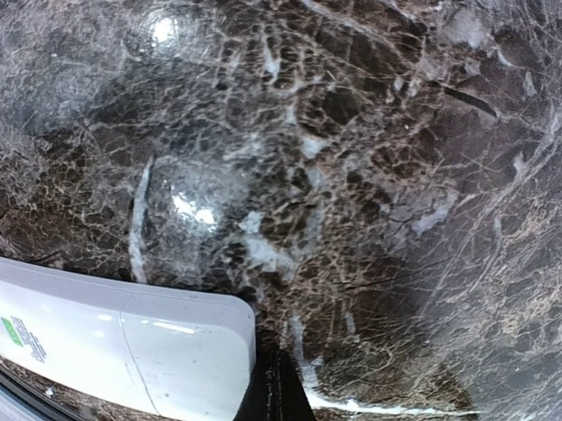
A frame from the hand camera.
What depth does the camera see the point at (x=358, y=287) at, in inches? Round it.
Around 3 inches.
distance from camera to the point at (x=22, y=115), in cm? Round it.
Somewhere near 7 centimetres.
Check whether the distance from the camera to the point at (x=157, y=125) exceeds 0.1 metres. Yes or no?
No
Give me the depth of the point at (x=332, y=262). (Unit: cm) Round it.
Somewhere near 8 centimetres.
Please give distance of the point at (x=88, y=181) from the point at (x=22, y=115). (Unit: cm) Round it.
Roughly 4 centimetres in a straight line.
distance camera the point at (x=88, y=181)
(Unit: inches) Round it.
I'd estimate 3 inches.
